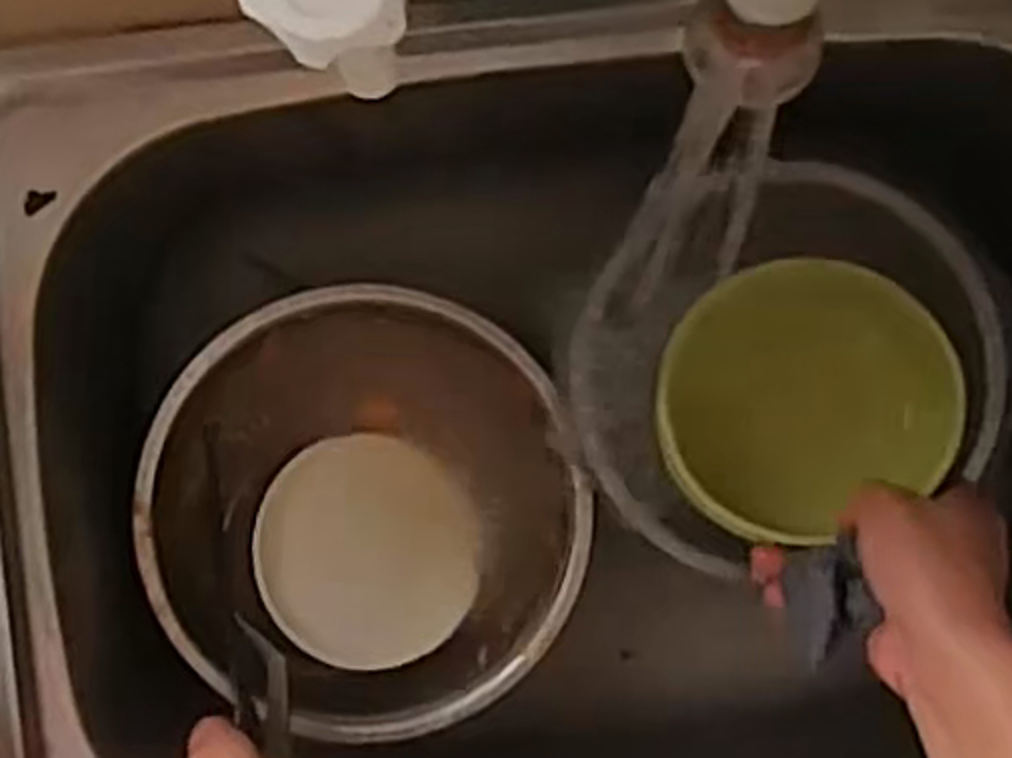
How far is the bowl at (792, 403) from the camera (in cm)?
55.8
